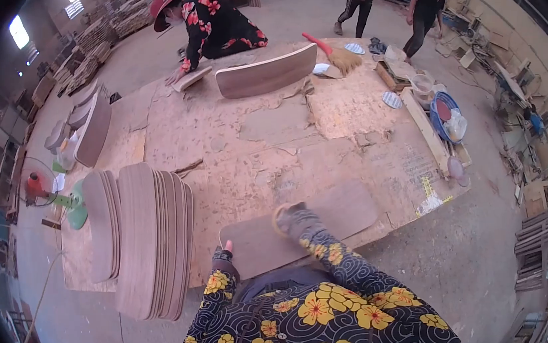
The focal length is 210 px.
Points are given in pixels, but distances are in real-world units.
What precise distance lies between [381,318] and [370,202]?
511 millimetres

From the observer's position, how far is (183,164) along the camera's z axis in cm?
82.4

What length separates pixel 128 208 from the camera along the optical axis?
596 mm

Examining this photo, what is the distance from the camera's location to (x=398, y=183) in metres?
0.739

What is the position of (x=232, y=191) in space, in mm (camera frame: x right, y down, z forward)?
(-157, 76, 762)

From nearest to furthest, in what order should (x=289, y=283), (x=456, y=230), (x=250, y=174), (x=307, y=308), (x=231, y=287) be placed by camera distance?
(x=307, y=308) → (x=289, y=283) → (x=231, y=287) → (x=250, y=174) → (x=456, y=230)

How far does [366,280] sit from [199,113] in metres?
0.943

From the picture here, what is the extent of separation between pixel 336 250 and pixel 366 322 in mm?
275

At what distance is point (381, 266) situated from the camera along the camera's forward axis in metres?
1.305

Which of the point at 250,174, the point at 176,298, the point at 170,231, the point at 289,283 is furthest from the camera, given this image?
the point at 250,174

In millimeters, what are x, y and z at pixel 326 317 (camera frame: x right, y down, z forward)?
(73, 205, 230)

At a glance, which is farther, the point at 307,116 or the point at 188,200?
the point at 307,116

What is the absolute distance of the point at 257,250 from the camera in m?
0.610

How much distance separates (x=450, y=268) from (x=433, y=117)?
4.896 ft

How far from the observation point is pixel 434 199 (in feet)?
2.255

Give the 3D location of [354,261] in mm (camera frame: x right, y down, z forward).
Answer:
(187, 207, 419)

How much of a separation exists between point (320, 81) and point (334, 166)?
494mm

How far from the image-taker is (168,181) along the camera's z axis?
66.3cm

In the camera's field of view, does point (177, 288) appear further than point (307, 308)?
Yes

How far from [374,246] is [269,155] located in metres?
1.173

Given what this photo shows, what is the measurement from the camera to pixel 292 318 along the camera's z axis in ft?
0.824

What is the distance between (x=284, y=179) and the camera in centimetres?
76.4
